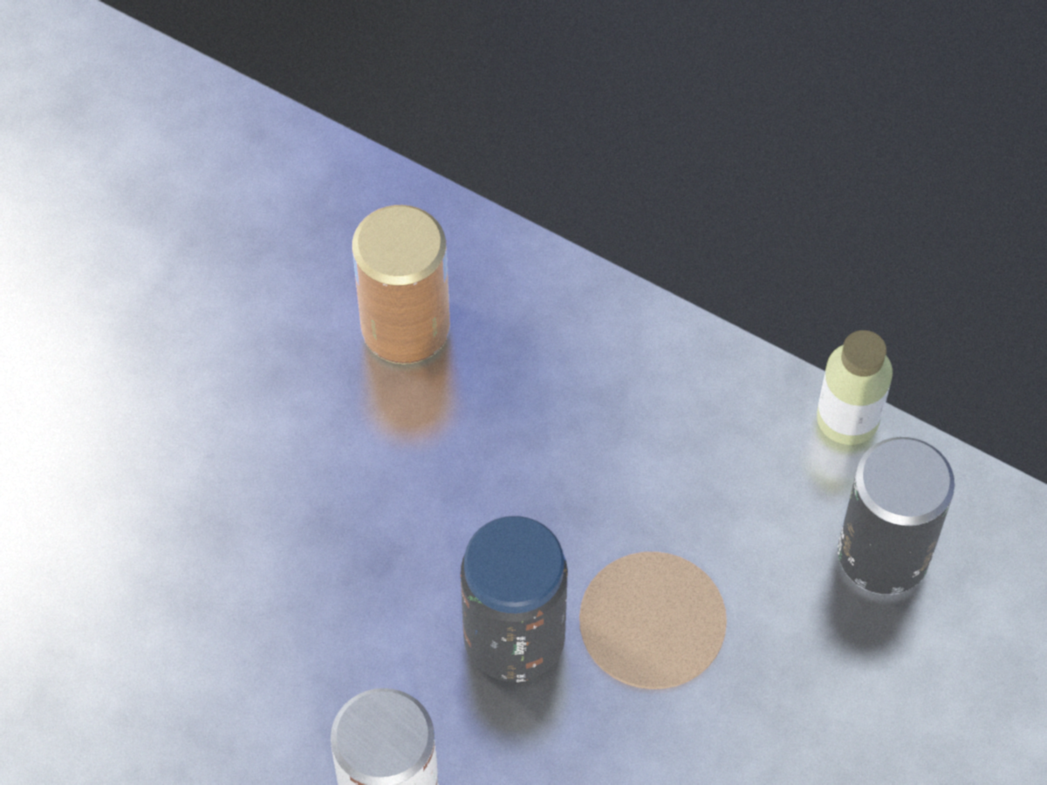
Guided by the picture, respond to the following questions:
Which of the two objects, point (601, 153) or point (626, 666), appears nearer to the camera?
point (626, 666)

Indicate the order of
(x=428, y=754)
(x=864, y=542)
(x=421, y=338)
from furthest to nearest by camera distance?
(x=421, y=338) > (x=864, y=542) > (x=428, y=754)

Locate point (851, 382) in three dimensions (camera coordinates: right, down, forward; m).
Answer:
(0.229, -0.007, 1.808)

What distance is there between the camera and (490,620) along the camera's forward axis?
1696 millimetres

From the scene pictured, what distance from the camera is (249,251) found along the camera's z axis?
1953 millimetres

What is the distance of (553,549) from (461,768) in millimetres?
177

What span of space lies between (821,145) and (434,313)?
3.896 ft

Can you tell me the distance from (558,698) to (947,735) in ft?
0.878

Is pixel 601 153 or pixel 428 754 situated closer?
pixel 428 754

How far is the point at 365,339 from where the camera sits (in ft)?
6.253

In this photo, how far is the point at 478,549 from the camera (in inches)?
66.61

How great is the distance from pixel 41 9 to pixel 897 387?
112.2cm

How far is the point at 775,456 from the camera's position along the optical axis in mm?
1870

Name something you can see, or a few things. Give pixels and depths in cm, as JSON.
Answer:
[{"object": "jar", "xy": [514, 598], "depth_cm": 167.5}, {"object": "can", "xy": [402, 283], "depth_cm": 180.2}]

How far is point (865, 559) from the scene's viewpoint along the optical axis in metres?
1.778

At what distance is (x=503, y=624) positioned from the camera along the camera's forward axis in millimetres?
1694

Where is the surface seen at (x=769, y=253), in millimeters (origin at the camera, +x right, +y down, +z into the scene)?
(274, -155, 2880)

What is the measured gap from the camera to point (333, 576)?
1.825 m
